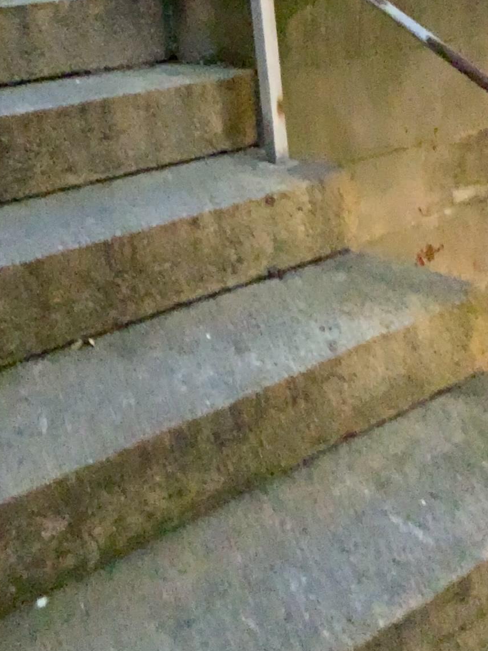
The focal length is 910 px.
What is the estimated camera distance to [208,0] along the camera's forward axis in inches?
79.3

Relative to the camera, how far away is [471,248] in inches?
100

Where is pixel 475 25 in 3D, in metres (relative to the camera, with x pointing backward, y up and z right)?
(-2.32, 0.77, 0.60)

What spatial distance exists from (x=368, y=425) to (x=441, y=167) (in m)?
1.09

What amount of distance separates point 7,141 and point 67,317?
0.40 meters

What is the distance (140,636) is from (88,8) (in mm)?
1409

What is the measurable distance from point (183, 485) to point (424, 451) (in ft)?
1.37

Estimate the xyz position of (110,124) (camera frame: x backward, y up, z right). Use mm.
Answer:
(-1748, 393, -262)

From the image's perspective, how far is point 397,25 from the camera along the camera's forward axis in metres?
1.78

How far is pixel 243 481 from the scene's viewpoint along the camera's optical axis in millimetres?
1349

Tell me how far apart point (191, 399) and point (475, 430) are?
0.51 meters

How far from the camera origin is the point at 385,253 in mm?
2327

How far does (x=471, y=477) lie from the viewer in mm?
1397

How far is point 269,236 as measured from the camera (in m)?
1.68

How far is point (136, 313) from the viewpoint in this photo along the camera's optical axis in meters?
1.53

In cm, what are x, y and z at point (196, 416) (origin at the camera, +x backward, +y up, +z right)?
(-128, -13, -7)

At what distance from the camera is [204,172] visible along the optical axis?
1846 mm
